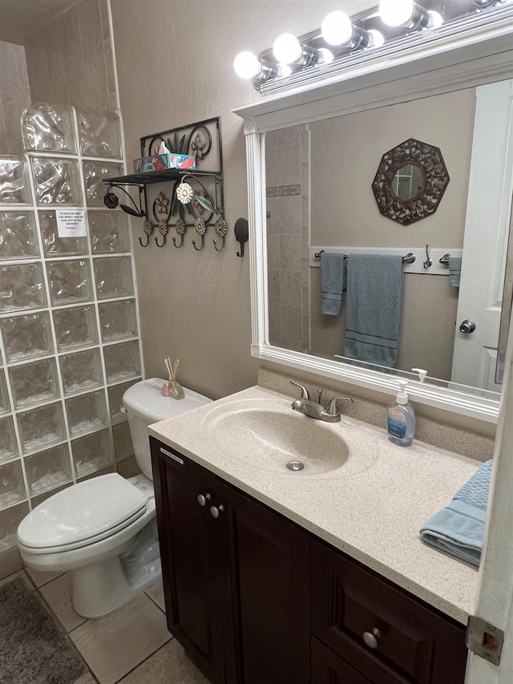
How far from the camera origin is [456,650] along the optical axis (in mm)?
716

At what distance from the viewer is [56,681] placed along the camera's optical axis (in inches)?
57.8

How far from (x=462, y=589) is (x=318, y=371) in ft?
2.58

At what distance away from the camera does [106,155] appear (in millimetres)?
1959

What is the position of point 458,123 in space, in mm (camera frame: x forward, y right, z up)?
(1049, 474, 514)

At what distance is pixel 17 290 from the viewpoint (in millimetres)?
1801

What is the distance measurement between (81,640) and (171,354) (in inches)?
44.8

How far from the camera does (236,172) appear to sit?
5.03ft

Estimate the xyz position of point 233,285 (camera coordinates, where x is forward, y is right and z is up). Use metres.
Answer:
(1.66, -0.09, 0.21)

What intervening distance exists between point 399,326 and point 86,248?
4.60 feet

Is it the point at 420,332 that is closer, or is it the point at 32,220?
the point at 420,332

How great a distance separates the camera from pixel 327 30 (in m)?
1.09

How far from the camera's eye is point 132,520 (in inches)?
64.4

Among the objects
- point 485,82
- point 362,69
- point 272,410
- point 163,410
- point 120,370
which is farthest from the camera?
point 120,370

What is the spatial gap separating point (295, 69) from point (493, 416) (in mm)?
1065

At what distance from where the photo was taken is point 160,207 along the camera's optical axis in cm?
187

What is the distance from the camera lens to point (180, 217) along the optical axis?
1781 millimetres

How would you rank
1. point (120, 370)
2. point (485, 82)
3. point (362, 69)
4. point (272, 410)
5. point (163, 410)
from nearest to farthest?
point (485, 82) → point (362, 69) → point (272, 410) → point (163, 410) → point (120, 370)

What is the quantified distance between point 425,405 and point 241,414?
0.55 meters

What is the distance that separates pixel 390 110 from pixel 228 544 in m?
1.19

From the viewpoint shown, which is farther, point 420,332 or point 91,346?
point 91,346

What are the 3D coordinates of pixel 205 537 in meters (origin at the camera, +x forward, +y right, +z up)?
(1.22, -0.14, -0.53)

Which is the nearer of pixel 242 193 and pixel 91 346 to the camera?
pixel 242 193
